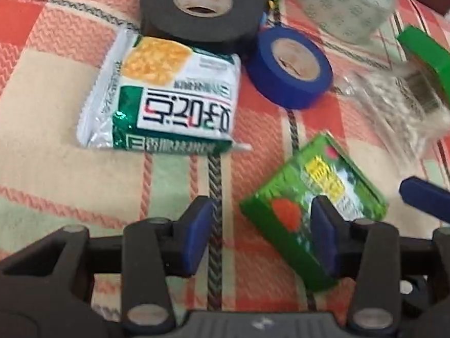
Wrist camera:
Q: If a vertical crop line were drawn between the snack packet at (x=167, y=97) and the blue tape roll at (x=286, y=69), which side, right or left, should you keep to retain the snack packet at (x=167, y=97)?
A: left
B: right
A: A
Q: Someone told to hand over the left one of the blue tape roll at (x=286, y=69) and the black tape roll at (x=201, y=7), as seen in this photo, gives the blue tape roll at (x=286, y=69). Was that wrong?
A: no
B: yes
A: B
